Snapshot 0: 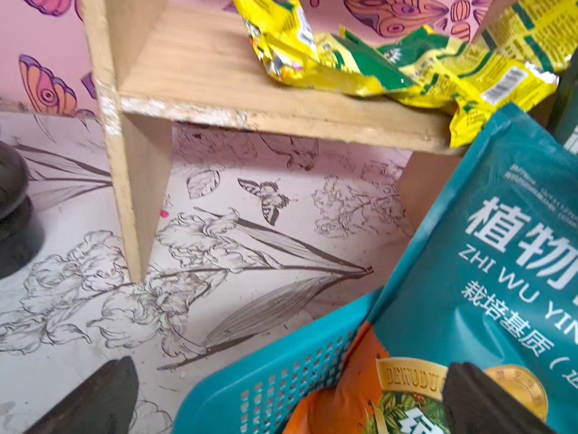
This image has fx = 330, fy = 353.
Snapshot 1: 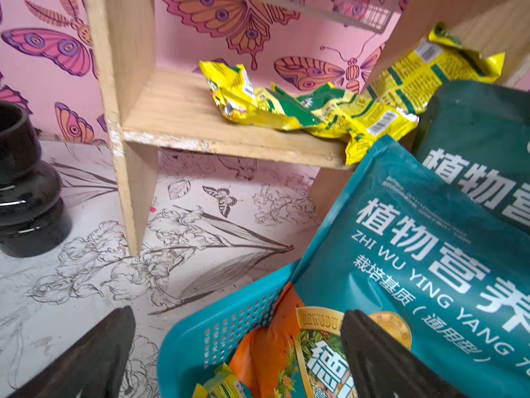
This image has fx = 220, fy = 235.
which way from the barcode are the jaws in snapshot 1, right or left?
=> left
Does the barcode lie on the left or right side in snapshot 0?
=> right
